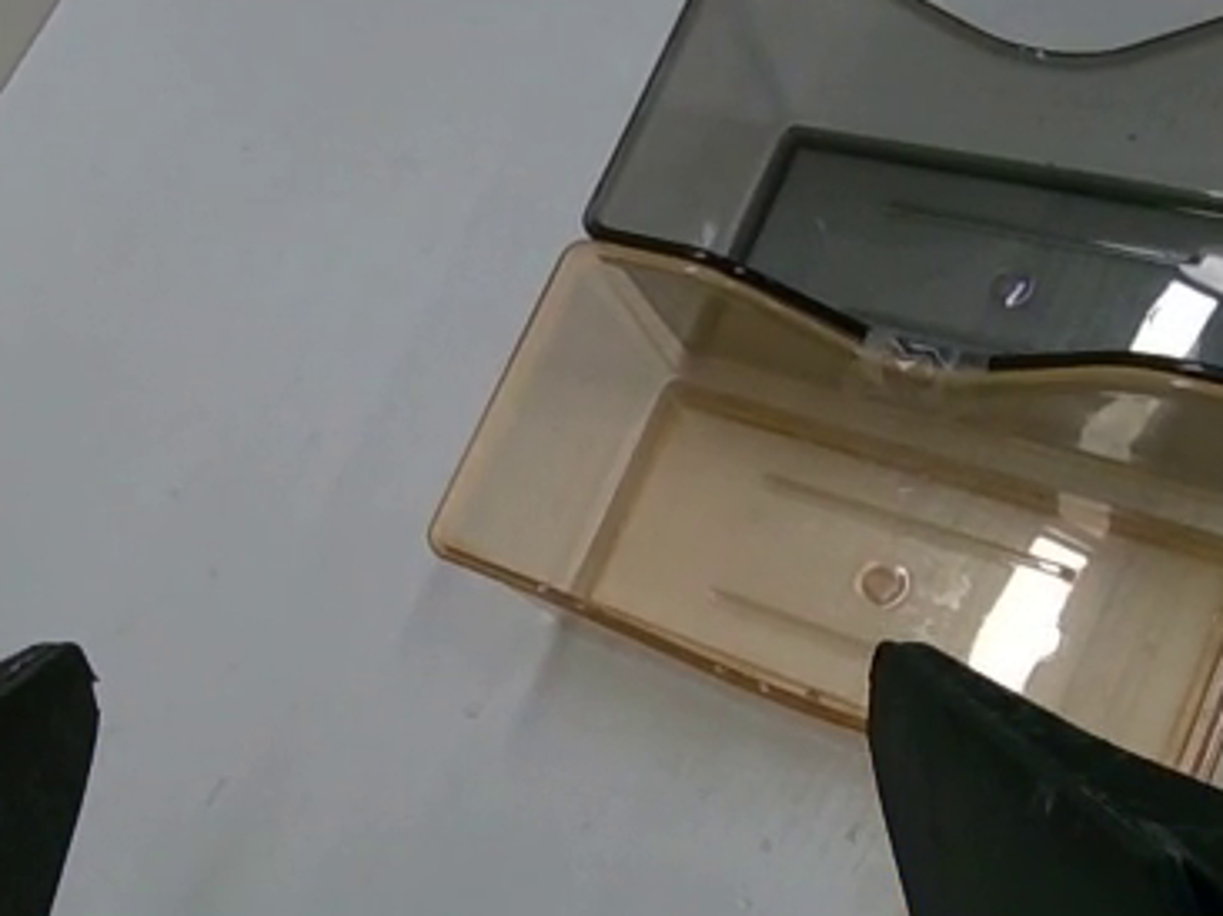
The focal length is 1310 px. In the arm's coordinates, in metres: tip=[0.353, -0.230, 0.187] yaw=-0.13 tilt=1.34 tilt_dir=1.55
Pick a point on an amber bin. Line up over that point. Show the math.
Amber bin: at (760, 496)
Where the gripper would land: (828, 889)
Error right in the picture ≈ -0.007 m
Error up in the picture ≈ 0.097 m
Picture right, in the arm's axes = (cos(yaw), sin(yaw)) = (cos(-0.13), sin(-0.13)) = (0.992, -0.130)
Picture up, in the arm's axes = (-sin(yaw), cos(yaw)) = (0.130, 0.992)
Move = error right × picture right + error up × picture up = -0.007 × (0.992, -0.130) + 0.097 × (0.130, 0.992) = (0.006, 0.097) m
New position = tip + move = (0.353, -0.230) + (0.006, 0.097) = (0.359, -0.133) m
Length of the move = √(0.006² + 0.097²) = 0.097 m
Lined up before the move (within 0.02 m)? 0.097 ≥ 0.02, so no
